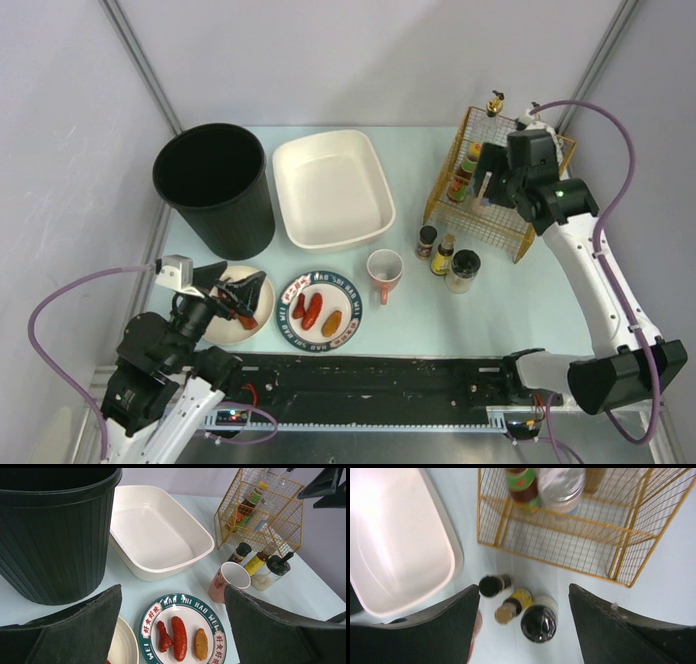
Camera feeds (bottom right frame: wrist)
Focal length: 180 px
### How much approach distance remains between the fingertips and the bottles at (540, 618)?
Around 3.7 cm to go.

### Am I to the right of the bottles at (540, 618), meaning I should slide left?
No.

